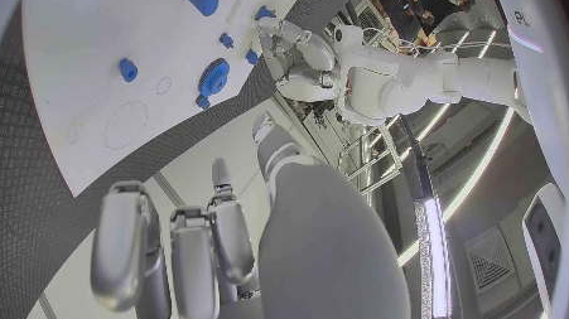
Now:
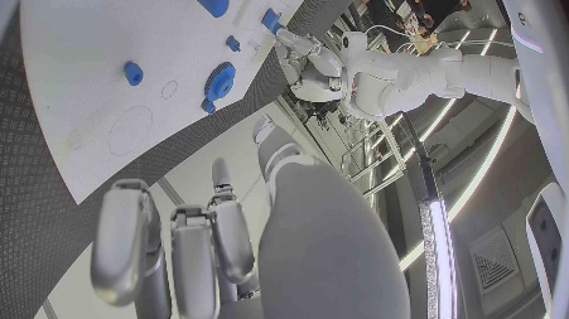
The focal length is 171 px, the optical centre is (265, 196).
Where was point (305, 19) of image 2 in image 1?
[300, 17]
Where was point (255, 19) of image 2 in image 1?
[248, 17]
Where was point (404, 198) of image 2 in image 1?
[400, 196]
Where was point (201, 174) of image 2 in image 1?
[197, 170]
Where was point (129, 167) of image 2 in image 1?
[125, 160]
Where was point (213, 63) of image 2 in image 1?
[207, 60]
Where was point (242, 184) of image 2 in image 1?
[240, 181]
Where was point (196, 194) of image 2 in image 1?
[192, 189]
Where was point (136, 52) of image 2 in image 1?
[131, 49]
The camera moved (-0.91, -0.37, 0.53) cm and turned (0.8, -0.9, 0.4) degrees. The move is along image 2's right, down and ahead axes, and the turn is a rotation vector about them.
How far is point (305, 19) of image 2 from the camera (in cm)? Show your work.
Same point in image 1: (300, 17)
Lens distortion: too large to triangulate
Depth by eye ≈ 33.5 cm
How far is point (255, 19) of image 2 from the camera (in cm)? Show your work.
Same point in image 1: (248, 17)
Lens distortion: small
Corrected for the turn = (248, 17) rotated by (-0.8, 0.9, -0.4) degrees = (250, 22)
Shift in x = 250 - 255 = -5 px, too small to triangulate
Depth by eye ≈ 19.6 cm
